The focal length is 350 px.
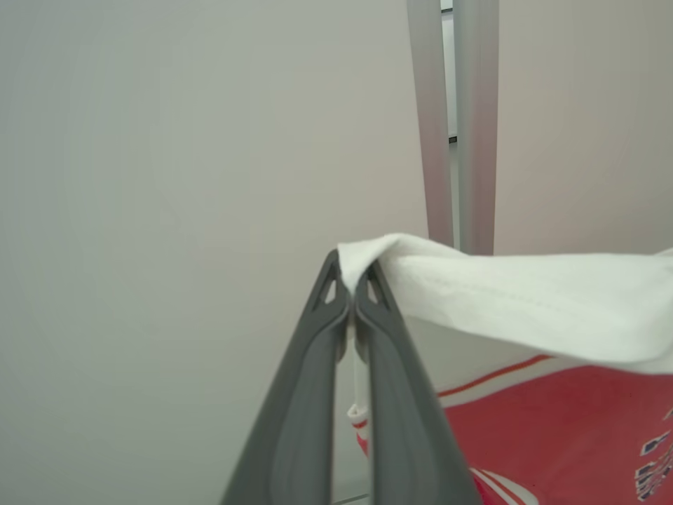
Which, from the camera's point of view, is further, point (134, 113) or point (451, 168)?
point (451, 168)

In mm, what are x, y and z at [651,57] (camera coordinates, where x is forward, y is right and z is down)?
(309, 306, -189)

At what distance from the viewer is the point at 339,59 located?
11.28 inches

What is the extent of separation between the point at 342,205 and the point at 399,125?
95 mm

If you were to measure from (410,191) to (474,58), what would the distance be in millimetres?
133

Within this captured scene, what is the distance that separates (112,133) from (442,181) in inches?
12.41

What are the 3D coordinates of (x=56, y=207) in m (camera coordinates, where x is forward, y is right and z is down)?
(0.319, -0.268, -0.043)

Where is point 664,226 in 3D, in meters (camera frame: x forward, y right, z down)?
(0.407, 0.408, -0.032)

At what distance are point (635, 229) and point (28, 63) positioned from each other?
0.645m

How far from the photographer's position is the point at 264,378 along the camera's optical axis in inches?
18.05

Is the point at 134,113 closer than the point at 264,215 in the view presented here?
Yes

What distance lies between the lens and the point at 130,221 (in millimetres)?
335

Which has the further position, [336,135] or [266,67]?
[336,135]

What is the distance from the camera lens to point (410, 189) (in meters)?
0.353

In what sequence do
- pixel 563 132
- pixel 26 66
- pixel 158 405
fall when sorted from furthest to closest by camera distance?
pixel 158 405, pixel 563 132, pixel 26 66

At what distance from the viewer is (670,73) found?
1.041 feet

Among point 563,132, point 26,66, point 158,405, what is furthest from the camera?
point 158,405

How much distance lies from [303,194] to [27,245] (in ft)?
0.922

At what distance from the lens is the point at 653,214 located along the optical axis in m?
0.398

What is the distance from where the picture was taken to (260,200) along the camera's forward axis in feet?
1.114

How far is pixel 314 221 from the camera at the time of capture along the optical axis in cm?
35.8

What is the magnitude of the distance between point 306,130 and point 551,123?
244 mm

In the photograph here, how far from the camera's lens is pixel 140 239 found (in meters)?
0.345
